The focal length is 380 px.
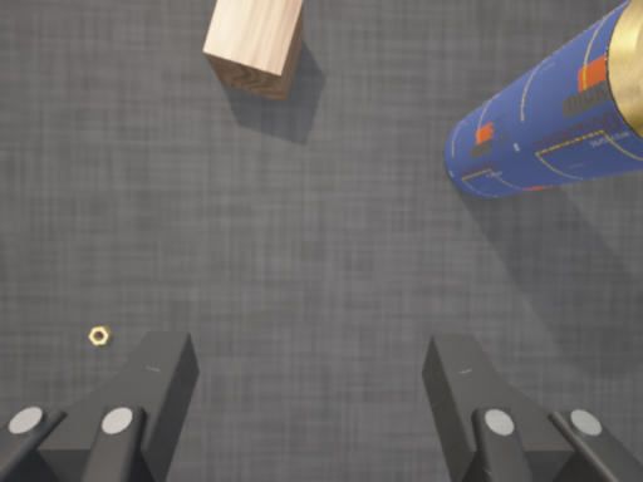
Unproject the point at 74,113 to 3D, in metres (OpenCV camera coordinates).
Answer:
(-0.148, -0.077, 0.226)

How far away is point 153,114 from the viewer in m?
0.228

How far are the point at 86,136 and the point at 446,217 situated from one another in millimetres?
226

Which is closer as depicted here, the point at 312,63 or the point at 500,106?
the point at 500,106

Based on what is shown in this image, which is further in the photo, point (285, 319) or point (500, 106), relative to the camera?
point (285, 319)

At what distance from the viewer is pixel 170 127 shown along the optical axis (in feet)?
0.749

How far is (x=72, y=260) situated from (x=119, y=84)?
0.110m

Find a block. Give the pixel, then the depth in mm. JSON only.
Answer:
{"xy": [256, 44], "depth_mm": 190}

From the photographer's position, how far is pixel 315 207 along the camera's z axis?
23.3 cm

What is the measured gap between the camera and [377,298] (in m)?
0.236

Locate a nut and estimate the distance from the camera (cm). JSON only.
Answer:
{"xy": [97, 338], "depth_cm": 22.7}

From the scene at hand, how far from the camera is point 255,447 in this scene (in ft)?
0.771

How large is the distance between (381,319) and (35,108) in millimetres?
245

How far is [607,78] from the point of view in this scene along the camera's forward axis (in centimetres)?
10.7

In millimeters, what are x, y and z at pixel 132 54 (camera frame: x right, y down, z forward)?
(-114, -112, 226)

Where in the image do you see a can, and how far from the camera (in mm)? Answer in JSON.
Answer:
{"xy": [559, 117], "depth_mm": 128}

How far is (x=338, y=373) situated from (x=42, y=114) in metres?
0.239

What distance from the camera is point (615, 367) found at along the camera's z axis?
0.799 feet

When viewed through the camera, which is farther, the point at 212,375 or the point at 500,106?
the point at 212,375

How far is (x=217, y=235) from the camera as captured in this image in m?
0.231
